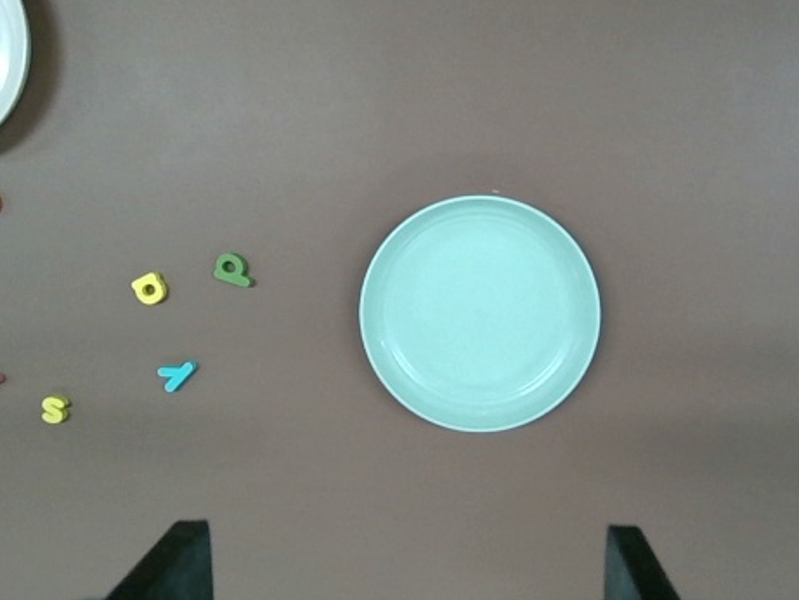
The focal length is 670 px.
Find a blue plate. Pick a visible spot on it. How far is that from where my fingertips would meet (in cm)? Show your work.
Where the fingertips would meet: at (414, 540), depth ≈ 16.4 cm
Blue plate: at (479, 314), depth ≈ 57.4 cm
Ahead = object depth − fingertip depth = 57.4 − 16.4 = 41.0 cm
Right of the fingertips ≈ 2.9 cm
Down from the fingertips ≈ -4.4 cm
Straight-line distance = √(ahead² + right² + down²) = √(41.0² + 2.9² + (-4.4)²) = 41.3 cm
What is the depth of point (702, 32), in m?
0.535
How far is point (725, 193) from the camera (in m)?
0.553
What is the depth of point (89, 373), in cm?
60.7
